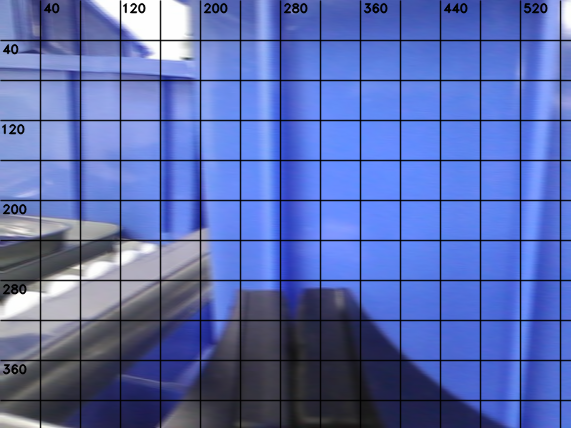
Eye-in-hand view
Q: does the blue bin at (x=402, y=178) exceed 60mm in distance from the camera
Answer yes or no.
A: yes
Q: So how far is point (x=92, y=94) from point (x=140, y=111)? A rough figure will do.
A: ~54mm
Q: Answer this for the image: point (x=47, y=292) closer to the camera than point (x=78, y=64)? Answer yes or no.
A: yes
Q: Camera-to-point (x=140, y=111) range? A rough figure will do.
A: ~422mm
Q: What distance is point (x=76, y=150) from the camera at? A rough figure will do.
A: ~448mm
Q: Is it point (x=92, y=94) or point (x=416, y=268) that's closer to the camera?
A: point (x=416, y=268)
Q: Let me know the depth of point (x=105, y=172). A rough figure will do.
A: ~447mm
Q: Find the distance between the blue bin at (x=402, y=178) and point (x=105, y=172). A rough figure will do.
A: ~374mm
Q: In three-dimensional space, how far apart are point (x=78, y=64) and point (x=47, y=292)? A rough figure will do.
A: ~215mm
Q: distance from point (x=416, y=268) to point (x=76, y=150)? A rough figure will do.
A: ~400mm
